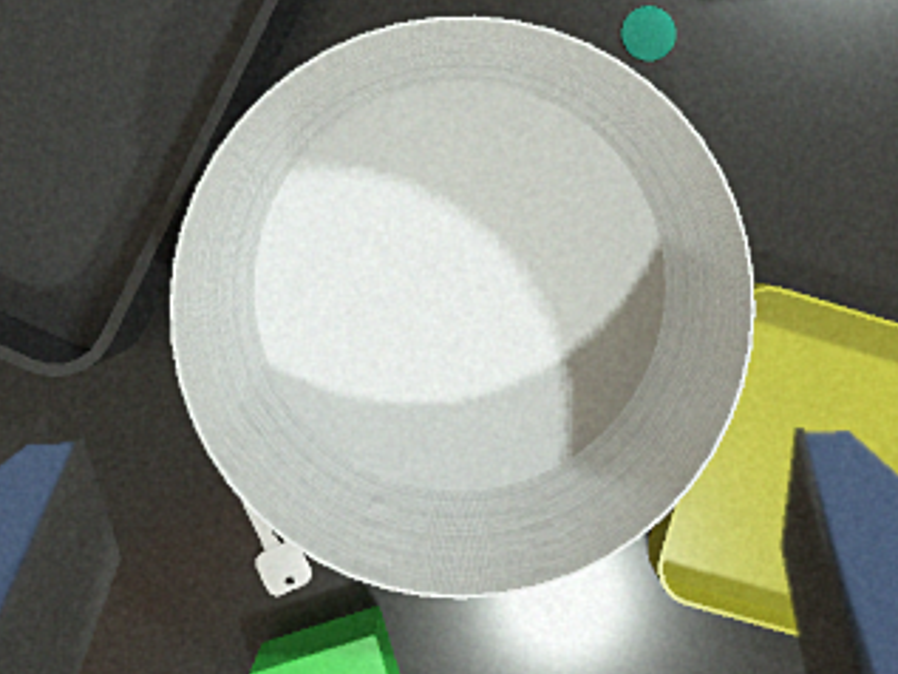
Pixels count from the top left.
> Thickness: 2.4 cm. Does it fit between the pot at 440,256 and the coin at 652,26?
yes
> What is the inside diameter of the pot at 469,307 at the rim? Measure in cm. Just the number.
19.7
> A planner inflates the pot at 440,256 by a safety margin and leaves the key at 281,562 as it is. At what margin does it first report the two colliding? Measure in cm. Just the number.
3.3
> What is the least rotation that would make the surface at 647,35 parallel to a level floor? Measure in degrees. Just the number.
0
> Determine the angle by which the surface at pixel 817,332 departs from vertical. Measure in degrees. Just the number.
90
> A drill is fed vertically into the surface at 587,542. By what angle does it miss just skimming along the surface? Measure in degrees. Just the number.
2
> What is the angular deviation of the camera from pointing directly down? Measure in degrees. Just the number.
6
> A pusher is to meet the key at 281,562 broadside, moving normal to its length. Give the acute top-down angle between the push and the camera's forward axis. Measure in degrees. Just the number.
65
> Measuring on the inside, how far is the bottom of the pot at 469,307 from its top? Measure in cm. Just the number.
11.7
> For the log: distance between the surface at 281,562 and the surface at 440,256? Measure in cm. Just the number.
14.8
